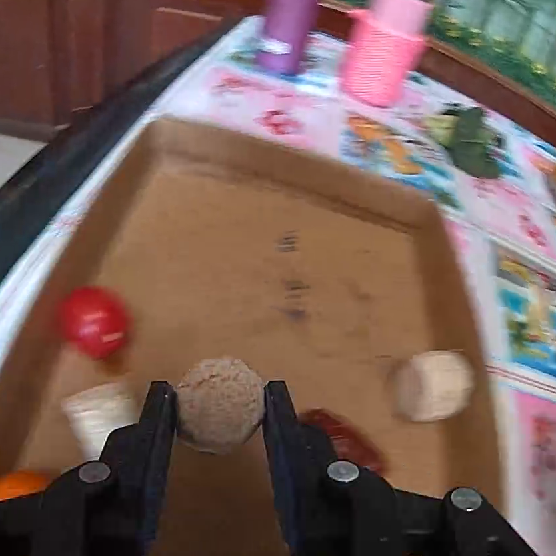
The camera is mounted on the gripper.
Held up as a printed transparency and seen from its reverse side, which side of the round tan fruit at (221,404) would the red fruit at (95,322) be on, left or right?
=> right
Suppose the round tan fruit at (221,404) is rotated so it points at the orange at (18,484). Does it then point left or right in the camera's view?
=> left
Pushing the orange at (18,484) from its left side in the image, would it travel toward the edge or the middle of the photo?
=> the middle
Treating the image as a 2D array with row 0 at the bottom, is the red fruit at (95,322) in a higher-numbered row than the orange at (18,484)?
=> yes
